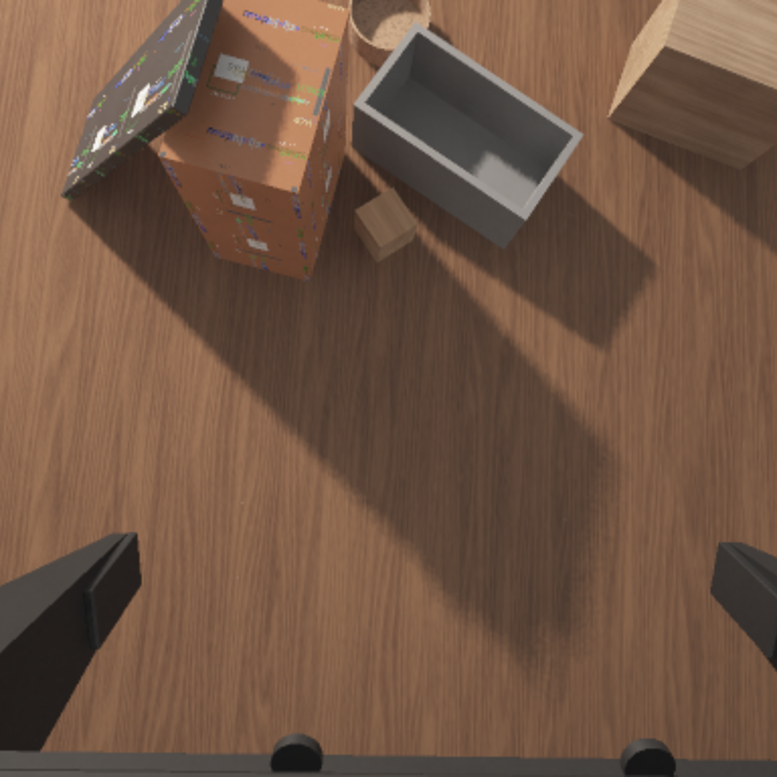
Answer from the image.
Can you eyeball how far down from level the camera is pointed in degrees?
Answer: 81
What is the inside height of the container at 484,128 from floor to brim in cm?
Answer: 4.3
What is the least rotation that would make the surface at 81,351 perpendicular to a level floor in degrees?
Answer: 90
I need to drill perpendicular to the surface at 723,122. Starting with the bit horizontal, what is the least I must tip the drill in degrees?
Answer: 0
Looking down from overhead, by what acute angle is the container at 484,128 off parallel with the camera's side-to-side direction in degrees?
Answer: 34
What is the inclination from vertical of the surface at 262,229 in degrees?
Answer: 0
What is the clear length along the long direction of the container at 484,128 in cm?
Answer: 10.9
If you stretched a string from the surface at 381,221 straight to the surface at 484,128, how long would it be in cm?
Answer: 10.4
